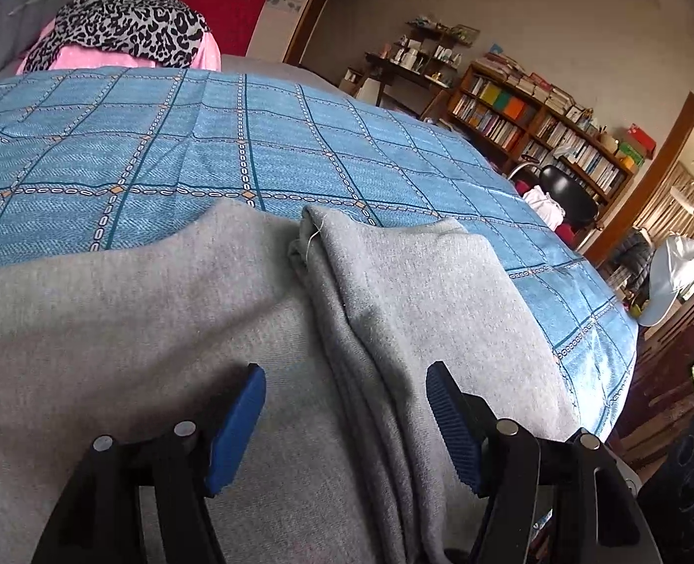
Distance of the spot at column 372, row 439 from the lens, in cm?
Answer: Maybe 12.3 centimetres.
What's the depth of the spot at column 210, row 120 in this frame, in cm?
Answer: The spot at column 210, row 120 sits about 36.2 centimetres away.
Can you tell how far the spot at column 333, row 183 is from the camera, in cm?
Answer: Maybe 35.5 centimetres.
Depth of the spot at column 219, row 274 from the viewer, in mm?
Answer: 176 millimetres.
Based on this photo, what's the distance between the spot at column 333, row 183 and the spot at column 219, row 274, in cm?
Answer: Straight line: 22.2 centimetres.
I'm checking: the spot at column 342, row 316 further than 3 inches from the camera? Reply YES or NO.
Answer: YES
